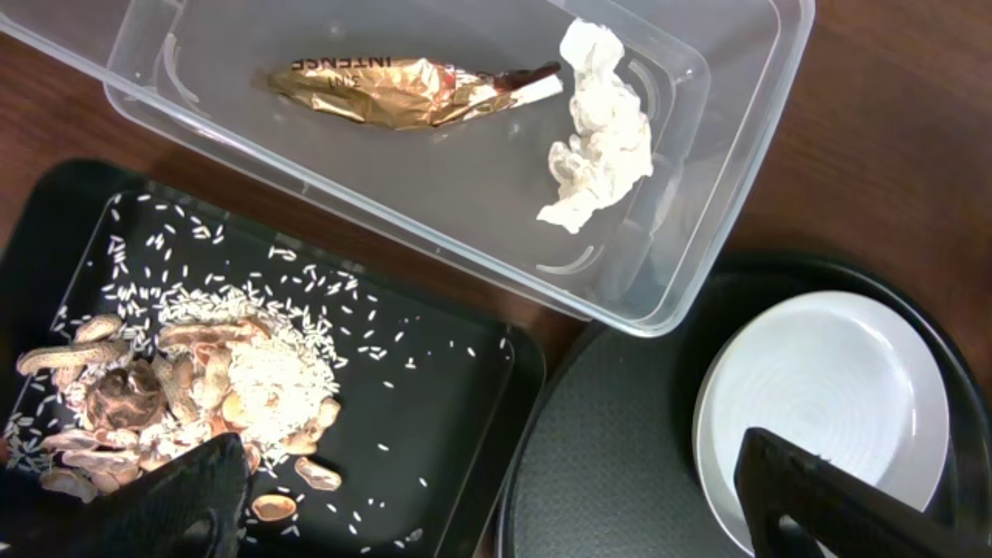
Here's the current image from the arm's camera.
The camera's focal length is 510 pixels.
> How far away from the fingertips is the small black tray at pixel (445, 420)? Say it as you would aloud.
Nine inches
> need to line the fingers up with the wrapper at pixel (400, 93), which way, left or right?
Left
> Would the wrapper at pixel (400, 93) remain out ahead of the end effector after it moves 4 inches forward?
Yes
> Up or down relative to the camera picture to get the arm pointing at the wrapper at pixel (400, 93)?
Up
